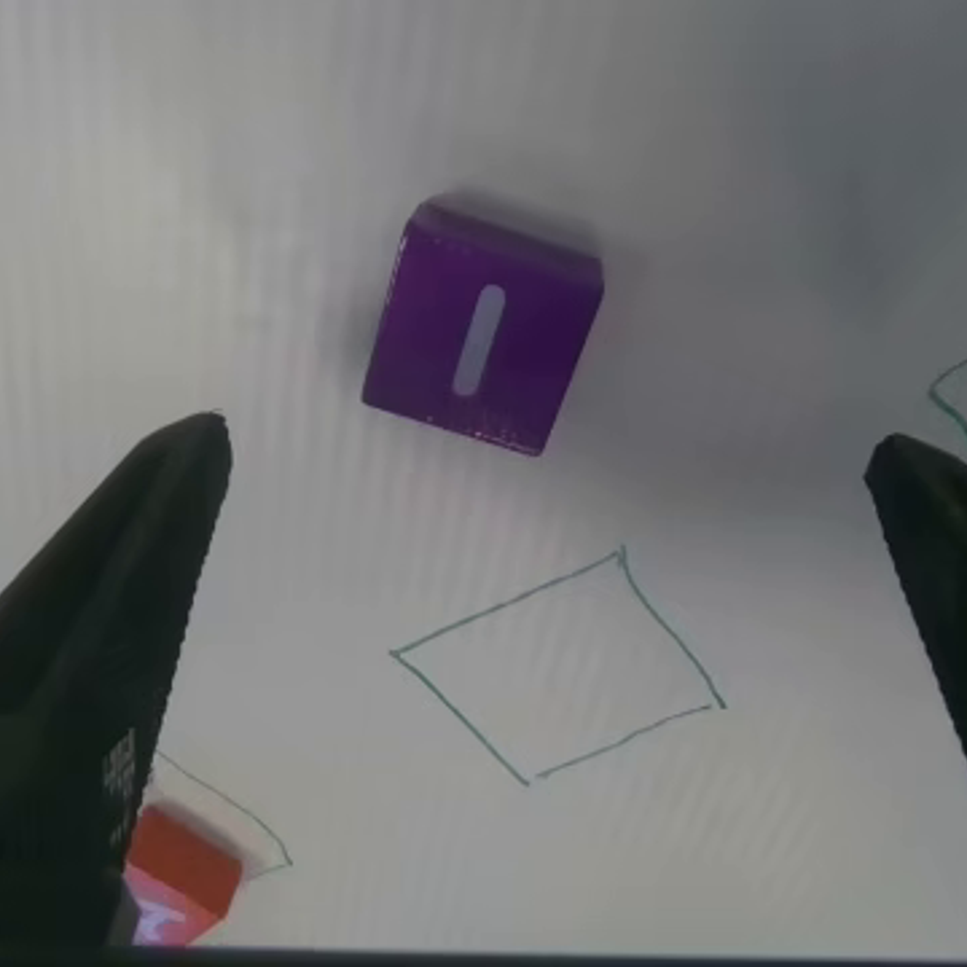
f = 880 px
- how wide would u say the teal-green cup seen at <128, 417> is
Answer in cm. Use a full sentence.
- I don't see the teal-green cup anywhere in the frame.
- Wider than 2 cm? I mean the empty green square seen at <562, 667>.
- Yes.
